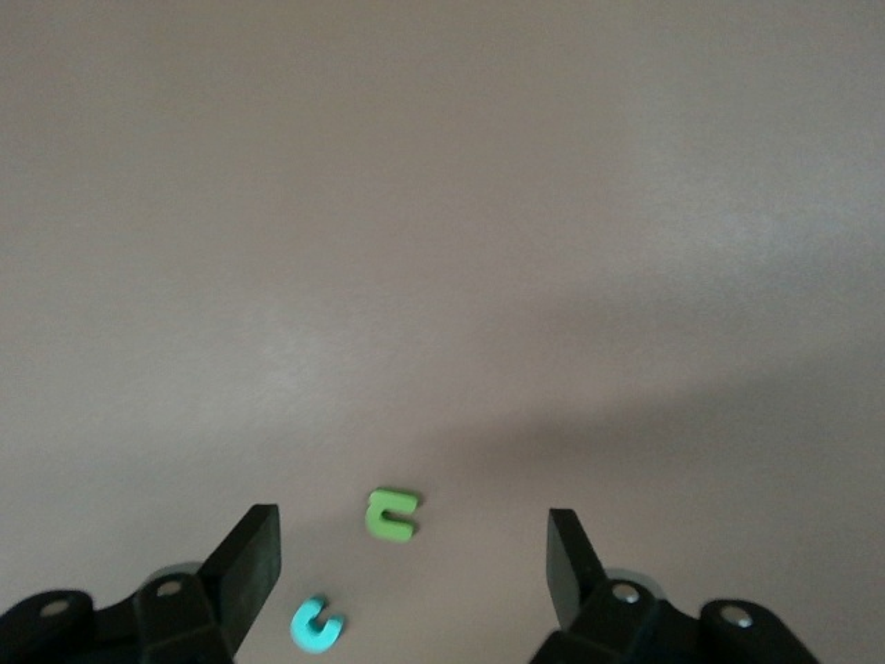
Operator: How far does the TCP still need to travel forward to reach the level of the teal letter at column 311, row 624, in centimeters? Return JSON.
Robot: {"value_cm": 10.8}
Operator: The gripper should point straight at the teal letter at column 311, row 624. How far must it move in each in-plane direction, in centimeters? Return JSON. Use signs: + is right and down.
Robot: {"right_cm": -6.1, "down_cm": 9.9}
